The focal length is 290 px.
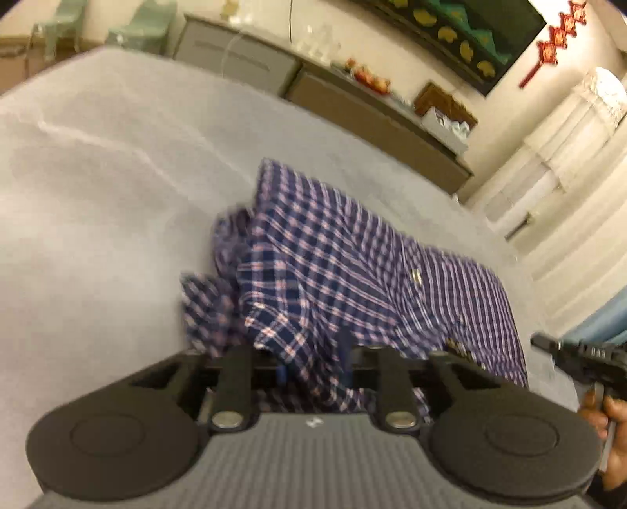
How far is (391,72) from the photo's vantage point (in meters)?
1.401

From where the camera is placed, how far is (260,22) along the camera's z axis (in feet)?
3.845

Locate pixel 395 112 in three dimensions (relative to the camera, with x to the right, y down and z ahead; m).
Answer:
(0.402, -0.771, 1.286)

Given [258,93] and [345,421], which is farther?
[258,93]

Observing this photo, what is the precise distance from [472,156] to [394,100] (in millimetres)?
777

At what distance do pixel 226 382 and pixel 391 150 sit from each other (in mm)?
1561

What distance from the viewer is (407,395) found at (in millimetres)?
70

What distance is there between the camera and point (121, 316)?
0.457 ft

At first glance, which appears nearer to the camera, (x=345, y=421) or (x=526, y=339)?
(x=345, y=421)

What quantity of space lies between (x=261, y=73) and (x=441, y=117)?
3.174ft

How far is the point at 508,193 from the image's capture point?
155.2cm

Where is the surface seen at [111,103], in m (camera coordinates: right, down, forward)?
(-0.237, -0.190, 0.238)

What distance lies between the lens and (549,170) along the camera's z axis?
4.303ft

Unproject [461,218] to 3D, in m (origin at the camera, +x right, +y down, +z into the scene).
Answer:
(0.326, -0.109, 0.595)

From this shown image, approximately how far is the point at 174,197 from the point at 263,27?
1614 millimetres

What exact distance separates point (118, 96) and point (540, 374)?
76.9 centimetres

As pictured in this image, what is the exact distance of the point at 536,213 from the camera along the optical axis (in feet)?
5.057

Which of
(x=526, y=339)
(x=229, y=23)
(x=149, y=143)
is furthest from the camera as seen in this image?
(x=229, y=23)

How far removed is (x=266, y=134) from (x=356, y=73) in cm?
124.3

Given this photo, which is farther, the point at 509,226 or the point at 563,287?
the point at 509,226

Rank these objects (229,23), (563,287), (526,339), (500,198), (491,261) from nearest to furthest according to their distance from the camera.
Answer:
(526,339) → (491,261) → (229,23) → (563,287) → (500,198)

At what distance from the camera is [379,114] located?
1.282m

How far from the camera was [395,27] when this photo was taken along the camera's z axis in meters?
1.183
